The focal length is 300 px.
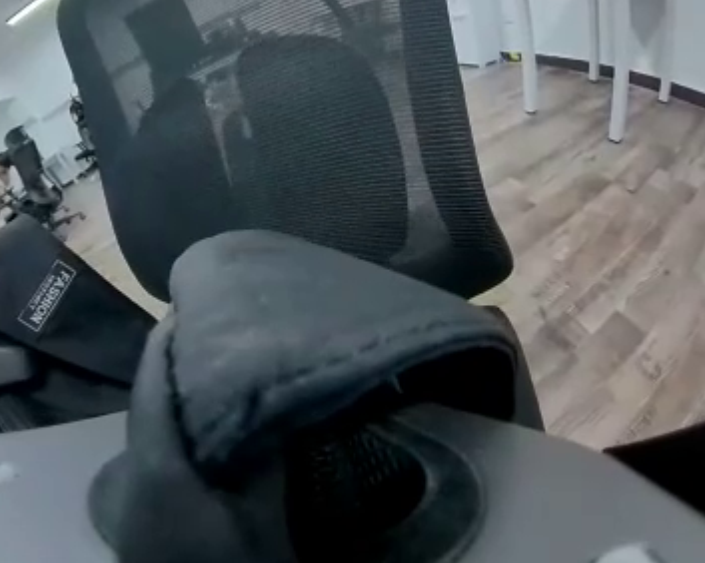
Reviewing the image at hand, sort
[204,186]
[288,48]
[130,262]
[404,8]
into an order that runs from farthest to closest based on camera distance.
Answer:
[130,262], [204,186], [288,48], [404,8]

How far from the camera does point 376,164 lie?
0.810 ft

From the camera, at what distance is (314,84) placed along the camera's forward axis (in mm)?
222

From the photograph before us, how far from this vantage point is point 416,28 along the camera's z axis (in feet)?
0.609

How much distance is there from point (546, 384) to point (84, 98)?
99.4cm

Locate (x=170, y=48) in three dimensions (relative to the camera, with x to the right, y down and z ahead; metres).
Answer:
(-0.185, -0.242, 0.220)

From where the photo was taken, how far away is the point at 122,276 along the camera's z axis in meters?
1.383

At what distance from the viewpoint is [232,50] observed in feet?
0.707

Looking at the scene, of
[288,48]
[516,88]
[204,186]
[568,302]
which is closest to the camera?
[288,48]

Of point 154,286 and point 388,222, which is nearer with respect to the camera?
point 388,222

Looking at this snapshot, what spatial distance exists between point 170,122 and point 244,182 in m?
0.112

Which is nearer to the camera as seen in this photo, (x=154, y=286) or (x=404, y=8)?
(x=404, y=8)

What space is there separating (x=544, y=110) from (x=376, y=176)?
1.734 m

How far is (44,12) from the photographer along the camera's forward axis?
2.081m

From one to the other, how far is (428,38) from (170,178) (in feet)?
0.974

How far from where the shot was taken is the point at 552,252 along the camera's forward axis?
2.781 feet

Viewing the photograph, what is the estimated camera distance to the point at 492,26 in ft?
6.299

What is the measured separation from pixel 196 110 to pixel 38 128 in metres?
6.607

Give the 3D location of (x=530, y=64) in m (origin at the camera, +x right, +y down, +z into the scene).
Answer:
(0.952, -1.031, 1.219)

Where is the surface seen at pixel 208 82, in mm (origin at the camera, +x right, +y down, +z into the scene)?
(-137, -194, 233)

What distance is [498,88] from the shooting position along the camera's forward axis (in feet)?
5.608

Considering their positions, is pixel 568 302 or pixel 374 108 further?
pixel 568 302

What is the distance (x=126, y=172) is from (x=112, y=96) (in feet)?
0.332
